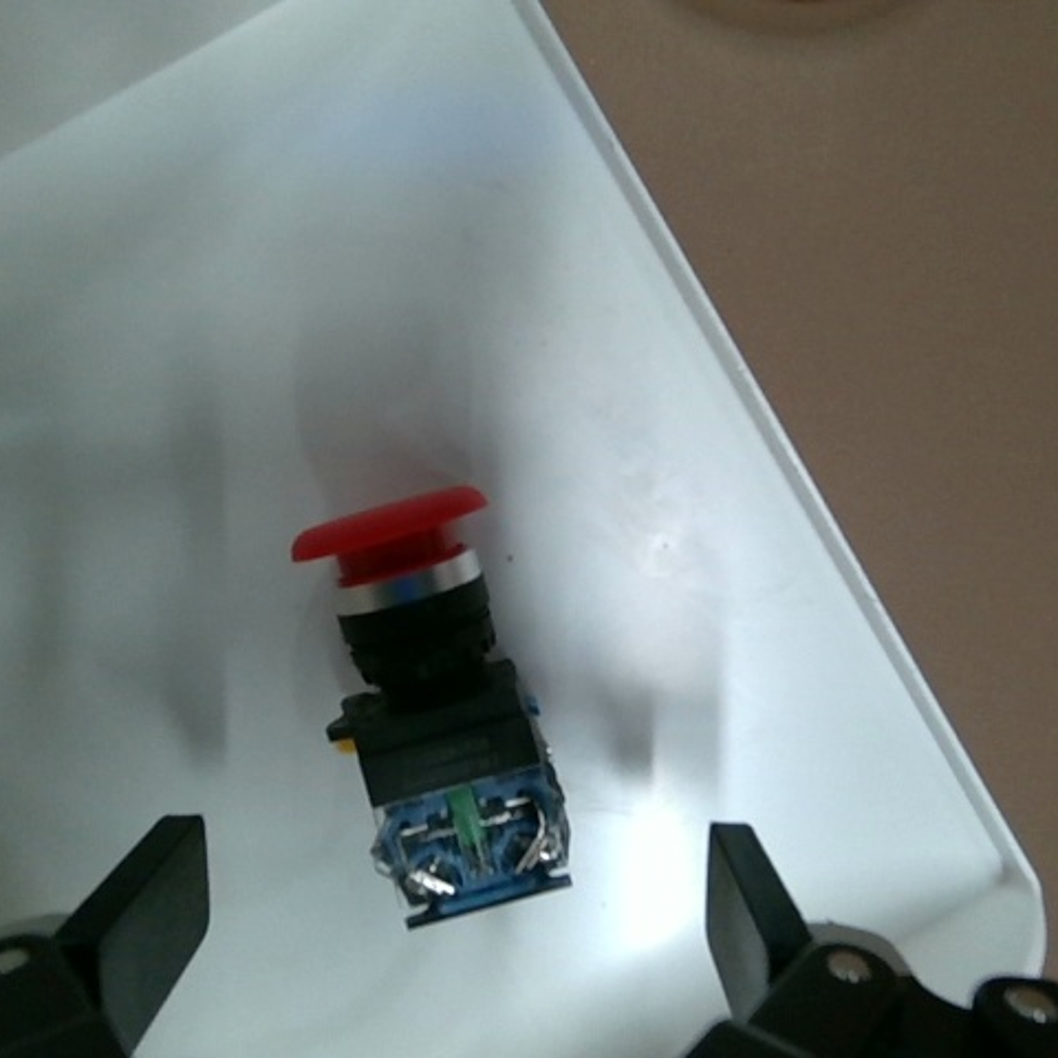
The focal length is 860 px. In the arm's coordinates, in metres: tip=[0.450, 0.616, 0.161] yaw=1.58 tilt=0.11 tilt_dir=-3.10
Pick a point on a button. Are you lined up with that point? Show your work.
Button: at (437, 704)
Going straight down, the gripper lands at: (465, 842)
Gap right in the picture ≈ -0.005 m
Gap up in the picture ≈ 0.028 m
Picture right, in the arm's axes = (cos(yaw), sin(yaw)) = (cos(1.58), sin(1.58)) = (-0.009, 1.000)
Picture up, in the arm's axes = (-sin(yaw), cos(yaw)) = (-1.000, -0.009)
Move = gap right × picture right + gap up × picture up = -0.005 × (-0.009, 1.000) + 0.028 × (-1.000, -0.009) = (-0.028, -0.005) m
New position = tip + move = (0.450, 0.616) + (-0.028, -0.005) = (0.422, 0.611) m
Length of the move = √((-0.028)² + (-0.005)²) = 0.028 m
Lined up (within 0.02 m)? 0.028 ≥ 0.02, so no
